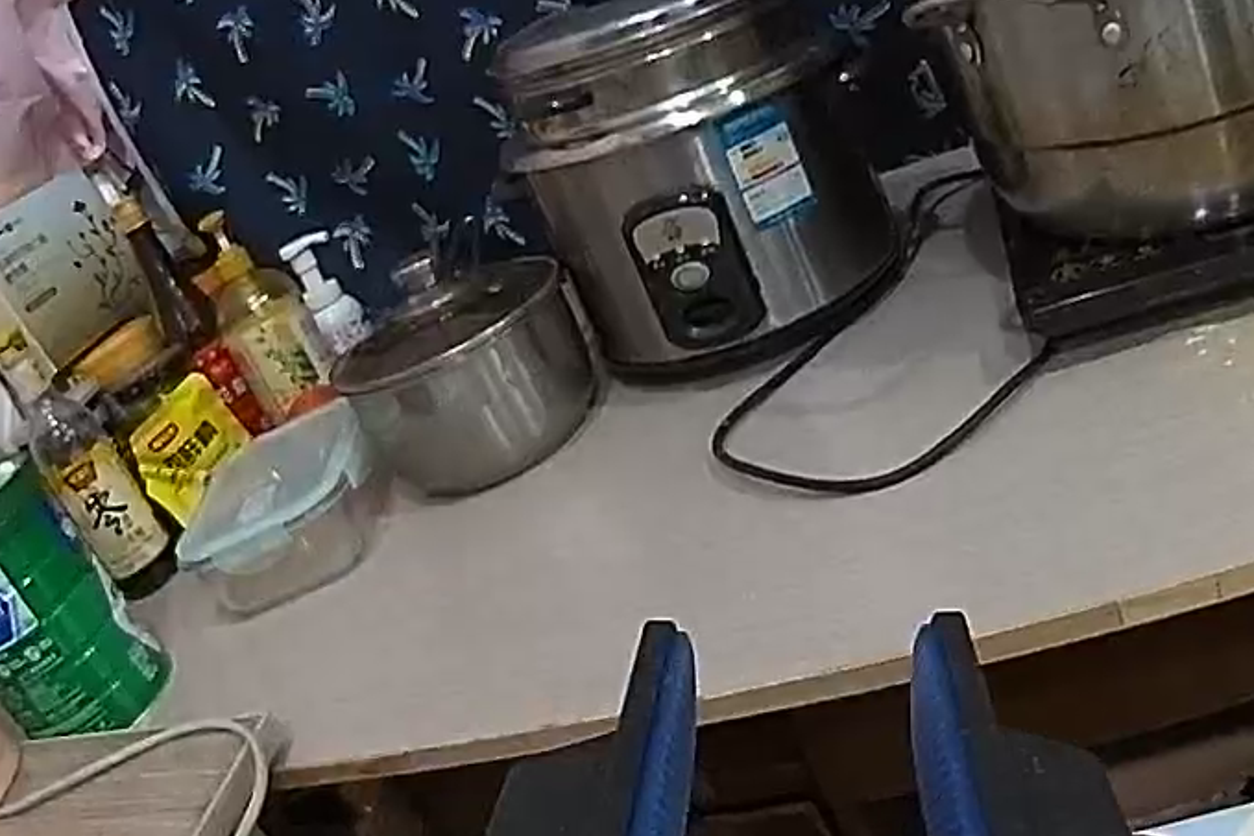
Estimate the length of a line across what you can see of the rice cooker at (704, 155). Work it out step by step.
True size ≈ 22.8 cm
Edges: (551, 236), (844, 82)
Size in the image = √((844 - 551)² + (236 - 82)²) = 331 px
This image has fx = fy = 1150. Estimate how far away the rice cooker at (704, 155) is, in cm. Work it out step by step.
Distance from the camera = focal length · true size / size in the image = 1150 · 22.8 / 331 = 79.2 cm
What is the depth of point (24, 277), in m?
0.901
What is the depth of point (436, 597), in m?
0.676
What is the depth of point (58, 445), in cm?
79.4
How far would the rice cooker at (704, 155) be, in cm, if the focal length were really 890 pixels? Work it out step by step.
Distance from the camera = focal length · true size / size in the image = 890 · 22.8 / 331 = 61.3 cm
